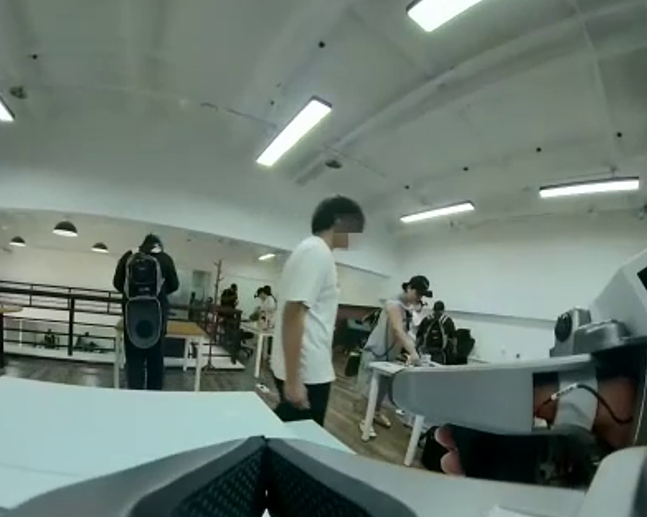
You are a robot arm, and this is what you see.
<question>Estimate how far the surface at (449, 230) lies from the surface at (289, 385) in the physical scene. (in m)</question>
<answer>5.188 m.</answer>
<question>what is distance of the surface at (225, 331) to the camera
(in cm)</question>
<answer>414.6 cm.</answer>
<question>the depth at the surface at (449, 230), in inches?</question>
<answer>202.7 in.</answer>
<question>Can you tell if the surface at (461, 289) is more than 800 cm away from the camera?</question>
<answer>No.</answer>
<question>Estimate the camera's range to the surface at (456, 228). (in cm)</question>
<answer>504.7 cm.</answer>
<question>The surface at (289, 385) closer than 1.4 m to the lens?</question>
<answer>Yes.</answer>
